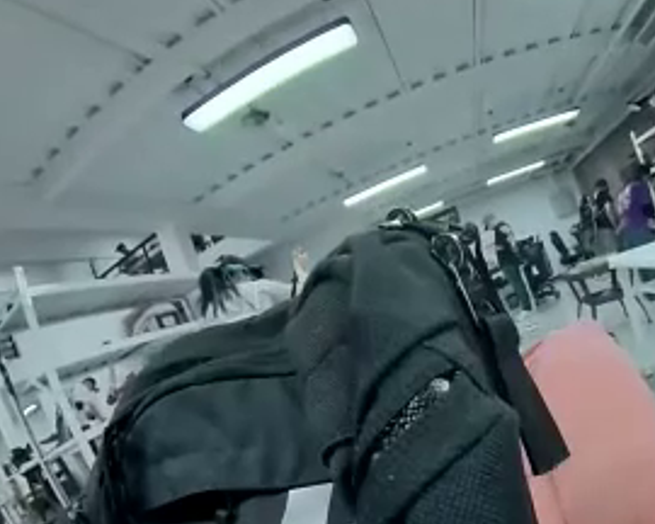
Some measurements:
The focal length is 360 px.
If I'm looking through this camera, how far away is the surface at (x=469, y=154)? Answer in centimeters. 557.1 cm
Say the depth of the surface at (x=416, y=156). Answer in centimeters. 557.3 cm
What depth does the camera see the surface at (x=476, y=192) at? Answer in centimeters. 590.3 cm
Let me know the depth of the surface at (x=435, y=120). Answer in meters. 4.534 m
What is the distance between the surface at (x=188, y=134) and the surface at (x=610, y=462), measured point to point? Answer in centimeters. 369.6 cm
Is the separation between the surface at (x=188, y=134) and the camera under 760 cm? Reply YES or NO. YES
